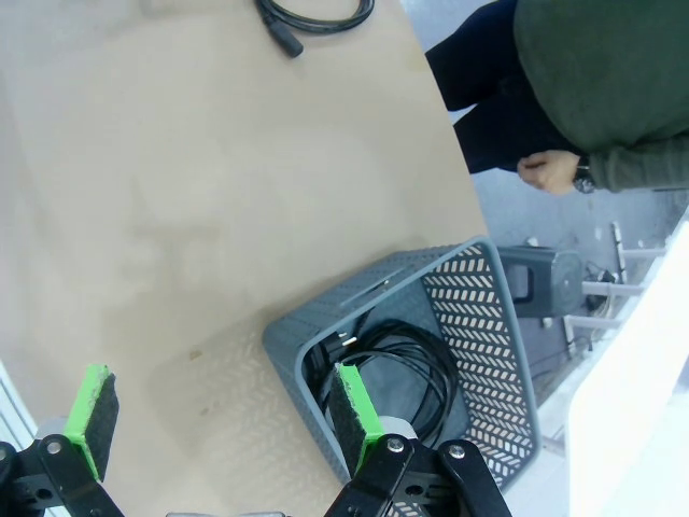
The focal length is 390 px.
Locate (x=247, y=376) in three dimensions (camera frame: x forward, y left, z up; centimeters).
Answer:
(37.7, 9.1, -10.6)

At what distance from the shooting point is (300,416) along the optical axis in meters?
0.375

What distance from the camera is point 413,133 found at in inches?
15.18

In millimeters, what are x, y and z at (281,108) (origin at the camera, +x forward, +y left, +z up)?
(386, 60, 170)

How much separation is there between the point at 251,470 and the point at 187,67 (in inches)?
17.83

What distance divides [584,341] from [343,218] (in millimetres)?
1771

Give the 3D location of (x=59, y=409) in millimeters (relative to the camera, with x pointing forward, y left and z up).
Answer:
(357, 325, -162)

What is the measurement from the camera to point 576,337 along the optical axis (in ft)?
5.363

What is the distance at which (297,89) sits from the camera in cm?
38.7

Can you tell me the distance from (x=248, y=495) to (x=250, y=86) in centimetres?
44.5

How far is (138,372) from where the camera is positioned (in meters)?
0.375

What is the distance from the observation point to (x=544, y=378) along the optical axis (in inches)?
64.32

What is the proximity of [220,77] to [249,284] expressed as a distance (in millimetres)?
233

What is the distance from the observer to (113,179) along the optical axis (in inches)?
15.02

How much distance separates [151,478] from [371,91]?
0.496 meters

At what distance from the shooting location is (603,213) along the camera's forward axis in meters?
1.730

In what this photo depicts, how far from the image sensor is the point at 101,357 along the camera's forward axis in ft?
1.217

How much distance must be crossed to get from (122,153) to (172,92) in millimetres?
90
